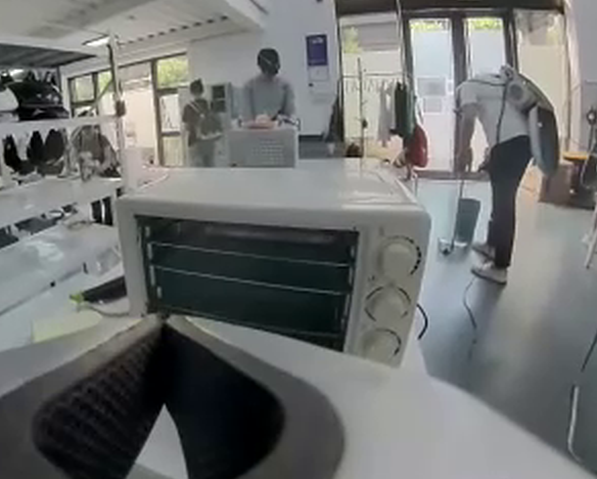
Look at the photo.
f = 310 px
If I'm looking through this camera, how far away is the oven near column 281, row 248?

44 cm

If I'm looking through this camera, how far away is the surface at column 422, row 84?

441 cm

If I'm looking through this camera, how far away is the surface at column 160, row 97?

498 cm

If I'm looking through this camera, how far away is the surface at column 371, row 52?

426 cm

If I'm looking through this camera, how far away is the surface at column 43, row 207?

115 cm

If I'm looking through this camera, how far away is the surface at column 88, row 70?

412 cm

